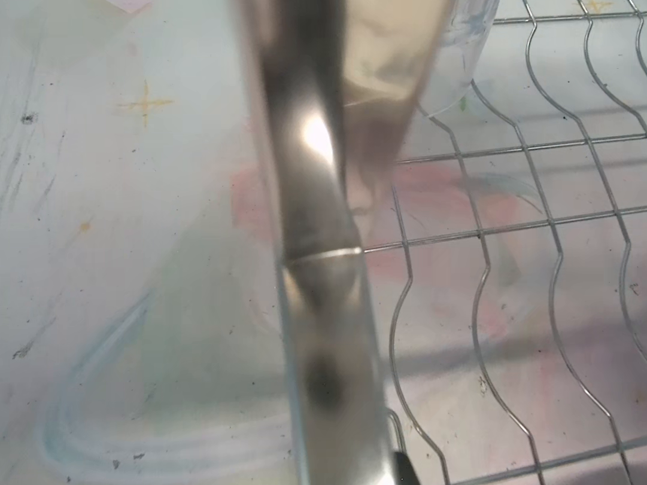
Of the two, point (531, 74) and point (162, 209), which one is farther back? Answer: That's point (531, 74).
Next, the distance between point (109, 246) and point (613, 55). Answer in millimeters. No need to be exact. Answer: It comes to 343 mm.
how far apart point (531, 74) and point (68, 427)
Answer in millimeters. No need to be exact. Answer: I'd say 316 mm.
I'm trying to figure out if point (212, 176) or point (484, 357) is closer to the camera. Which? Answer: point (484, 357)
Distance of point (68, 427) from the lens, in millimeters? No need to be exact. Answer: Roughly 186 mm from the viewpoint.
